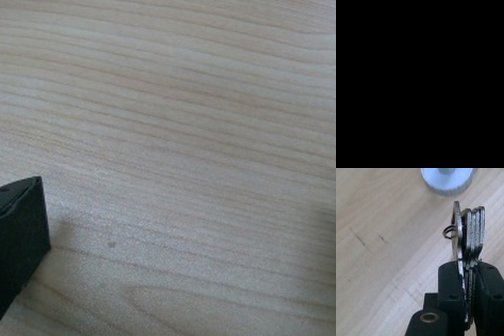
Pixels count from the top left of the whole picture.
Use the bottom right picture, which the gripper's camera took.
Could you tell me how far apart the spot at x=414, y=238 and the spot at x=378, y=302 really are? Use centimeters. That's roughly 8 centimeters.
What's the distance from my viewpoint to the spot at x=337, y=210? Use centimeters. It's roughly 29 centimeters from the lens.
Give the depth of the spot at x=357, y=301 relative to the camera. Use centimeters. 27 centimeters.
